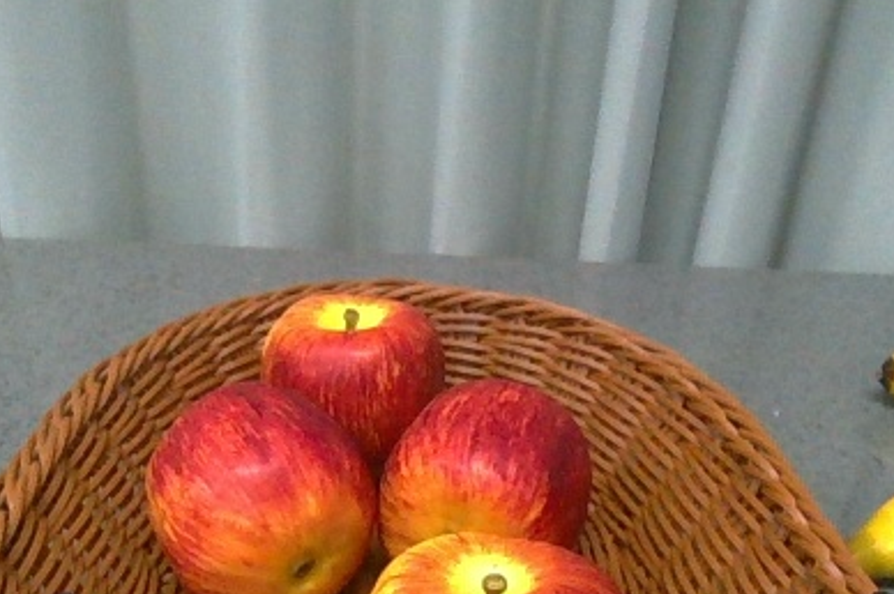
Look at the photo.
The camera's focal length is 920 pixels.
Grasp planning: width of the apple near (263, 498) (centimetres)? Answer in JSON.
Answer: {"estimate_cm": 7.3}
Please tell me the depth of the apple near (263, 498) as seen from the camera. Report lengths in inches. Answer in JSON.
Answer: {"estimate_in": 10.3}
